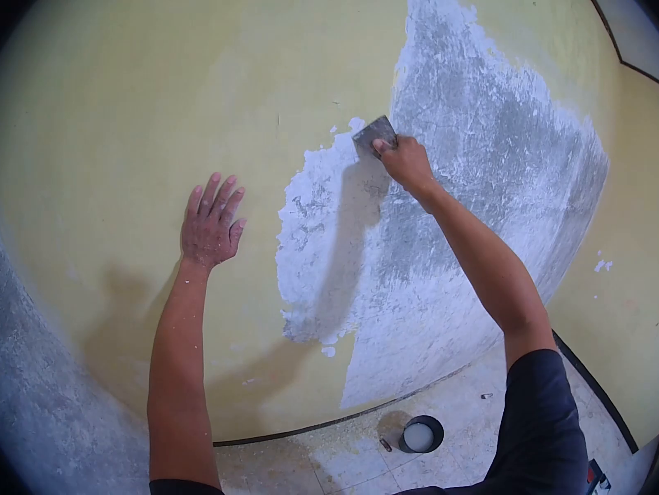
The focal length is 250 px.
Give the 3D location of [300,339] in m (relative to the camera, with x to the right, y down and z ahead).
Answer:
(-0.079, 0.248, 0.652)

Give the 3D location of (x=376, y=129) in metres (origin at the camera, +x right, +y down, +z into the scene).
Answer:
(0.080, -0.200, 0.391)

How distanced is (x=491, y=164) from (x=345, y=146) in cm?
41.6

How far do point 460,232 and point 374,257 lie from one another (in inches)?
10.88

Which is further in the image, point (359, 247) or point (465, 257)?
point (359, 247)

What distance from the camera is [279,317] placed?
22.78 inches

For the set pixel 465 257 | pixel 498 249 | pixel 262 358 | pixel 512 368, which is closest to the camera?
pixel 512 368

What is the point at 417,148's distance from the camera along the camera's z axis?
1.156 ft

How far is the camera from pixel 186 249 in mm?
381

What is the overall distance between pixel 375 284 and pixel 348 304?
0.278 ft

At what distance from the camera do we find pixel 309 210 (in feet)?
1.481

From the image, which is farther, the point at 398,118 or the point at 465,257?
the point at 398,118

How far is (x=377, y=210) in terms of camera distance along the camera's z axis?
1.636 feet

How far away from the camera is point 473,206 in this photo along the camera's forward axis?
0.589 meters

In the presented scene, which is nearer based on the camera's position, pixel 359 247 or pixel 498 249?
pixel 498 249

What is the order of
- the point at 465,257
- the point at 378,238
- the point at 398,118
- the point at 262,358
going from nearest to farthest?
the point at 465,257, the point at 398,118, the point at 378,238, the point at 262,358

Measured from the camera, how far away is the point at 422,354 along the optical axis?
1018 millimetres

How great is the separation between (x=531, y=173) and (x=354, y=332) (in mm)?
774

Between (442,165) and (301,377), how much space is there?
0.766 metres

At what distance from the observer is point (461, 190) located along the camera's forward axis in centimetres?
54.5

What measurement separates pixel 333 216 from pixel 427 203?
0.188 metres

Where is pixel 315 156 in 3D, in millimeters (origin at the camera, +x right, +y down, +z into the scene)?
(-23, -150, 398)

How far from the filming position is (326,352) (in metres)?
0.729
